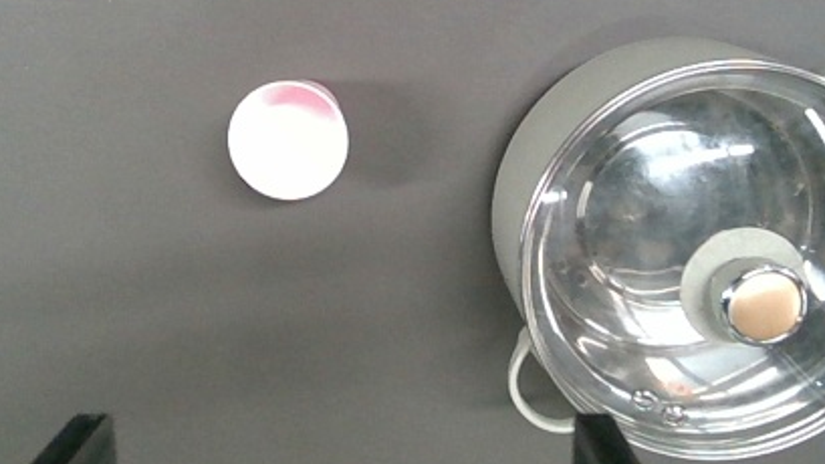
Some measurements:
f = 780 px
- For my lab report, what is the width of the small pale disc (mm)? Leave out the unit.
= 82
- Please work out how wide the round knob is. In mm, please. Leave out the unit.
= 40
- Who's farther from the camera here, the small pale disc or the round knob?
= small pale disc
